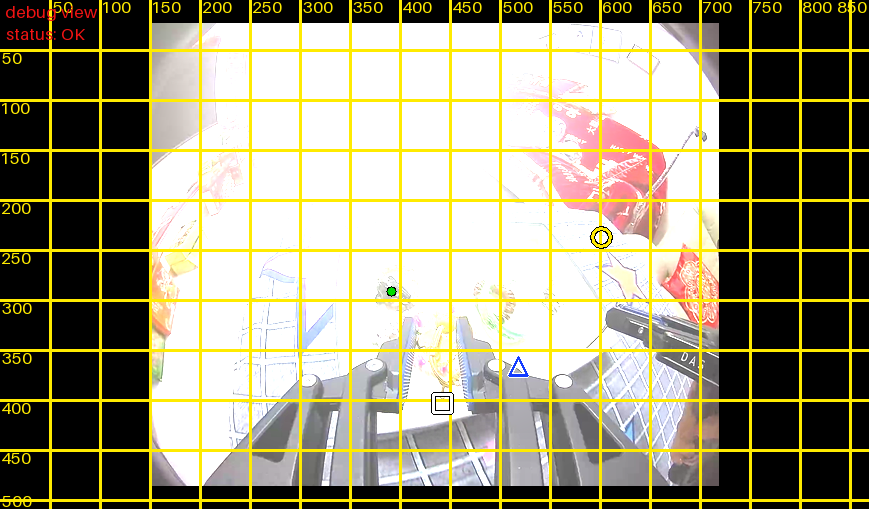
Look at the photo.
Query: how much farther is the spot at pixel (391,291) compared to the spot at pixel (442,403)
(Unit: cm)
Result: Around 5.2 cm deeper.
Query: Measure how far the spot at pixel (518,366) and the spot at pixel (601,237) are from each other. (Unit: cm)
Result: Just about 40.8 cm.
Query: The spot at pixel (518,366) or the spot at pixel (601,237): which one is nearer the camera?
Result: The spot at pixel (518,366), I think.
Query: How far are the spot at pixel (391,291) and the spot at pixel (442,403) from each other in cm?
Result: About 11.5 cm, straight-line.
